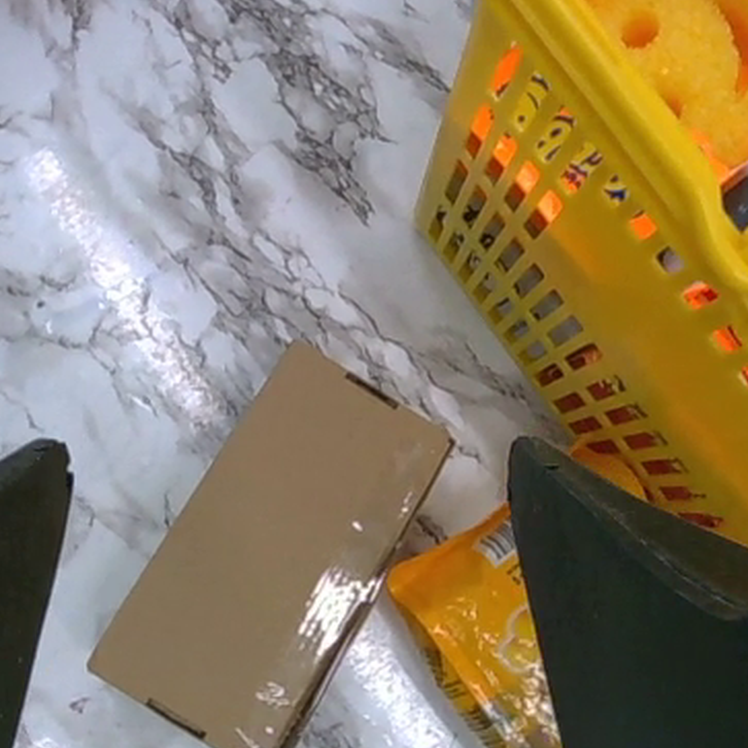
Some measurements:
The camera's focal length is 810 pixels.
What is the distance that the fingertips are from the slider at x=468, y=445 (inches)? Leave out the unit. Can't see any slider.
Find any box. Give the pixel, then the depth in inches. x=270, y=584, 14.7 inches
